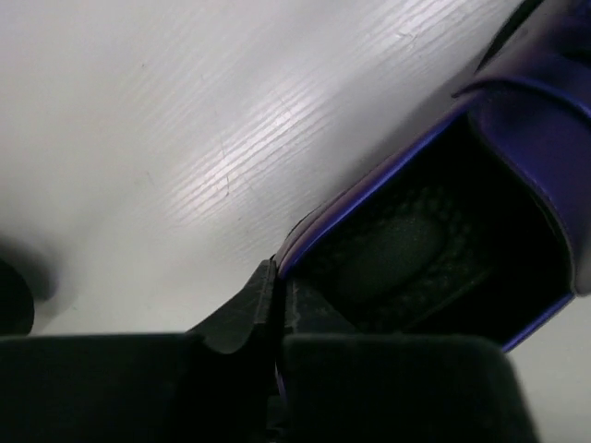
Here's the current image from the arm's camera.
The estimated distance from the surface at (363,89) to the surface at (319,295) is 12.3 centimeters.
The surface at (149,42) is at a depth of 19.1 centimeters.
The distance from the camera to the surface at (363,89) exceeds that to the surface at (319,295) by 8.1 centimeters.
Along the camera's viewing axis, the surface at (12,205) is 24.3 centimeters out.
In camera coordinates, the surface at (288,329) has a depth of 7.8 centimeters.
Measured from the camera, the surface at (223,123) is 19.9 centimeters away.
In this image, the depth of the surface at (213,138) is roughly 20.3 centimeters.
